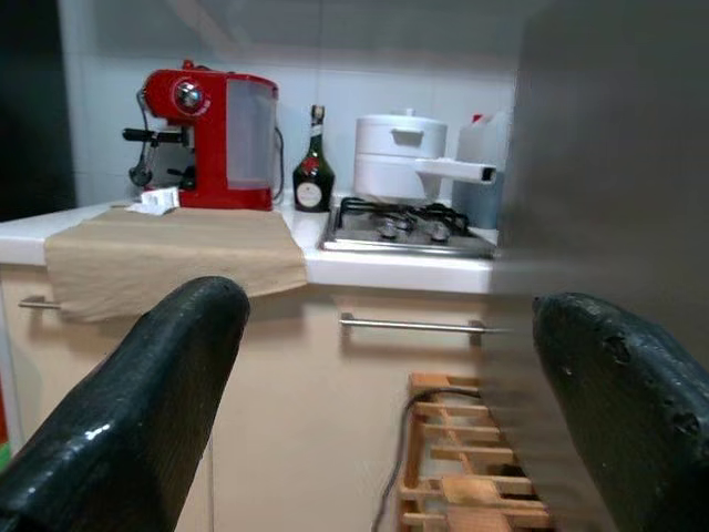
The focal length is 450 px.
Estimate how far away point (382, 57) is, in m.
1.04
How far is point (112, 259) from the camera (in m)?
0.56
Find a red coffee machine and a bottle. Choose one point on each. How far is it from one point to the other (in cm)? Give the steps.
Red coffee machine: at (223, 111), depth ~ 85.5 cm
Bottle: at (314, 176), depth ~ 99.1 cm
Offset in the image plane ~ 18.9 cm
Depth offset = 99.1 - 85.5 = 13.6 cm
Total distance = sqrt(offset in the image plane**2 + depth offset**2) = sqrt(18.9**2 + 13.6**2) = 23.3 cm
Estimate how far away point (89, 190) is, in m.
1.10
